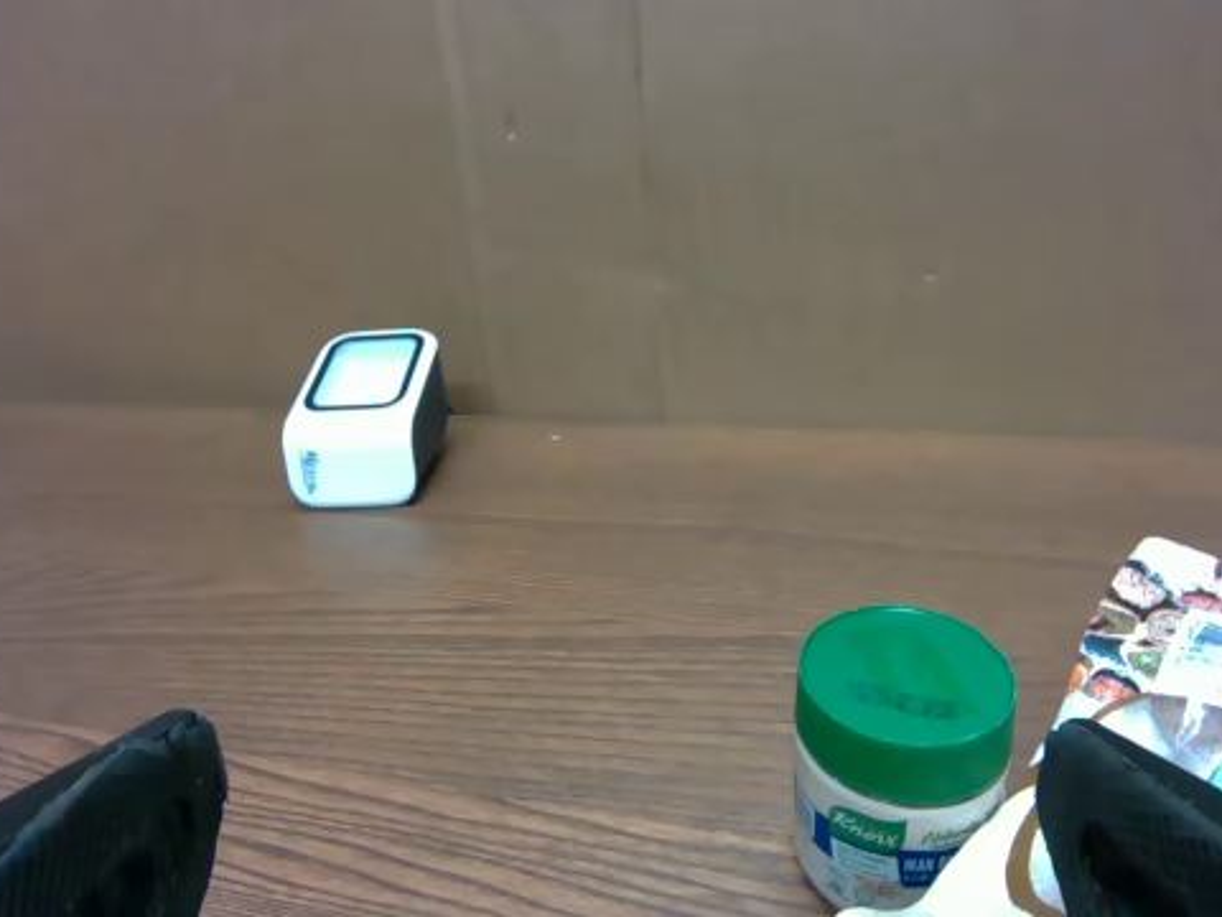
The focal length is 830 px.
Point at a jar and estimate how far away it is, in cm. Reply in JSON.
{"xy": [905, 678], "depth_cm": 24.9}
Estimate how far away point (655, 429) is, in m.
0.640
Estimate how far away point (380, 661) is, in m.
0.408
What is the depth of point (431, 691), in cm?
38.5
